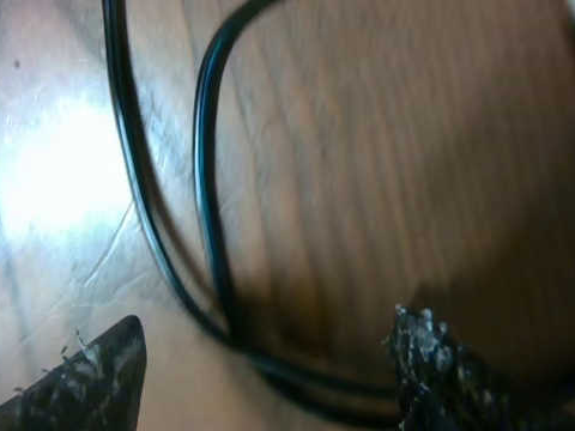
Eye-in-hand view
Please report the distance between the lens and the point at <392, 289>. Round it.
5 inches

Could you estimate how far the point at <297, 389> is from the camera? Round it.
5 inches

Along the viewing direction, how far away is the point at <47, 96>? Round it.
4 inches

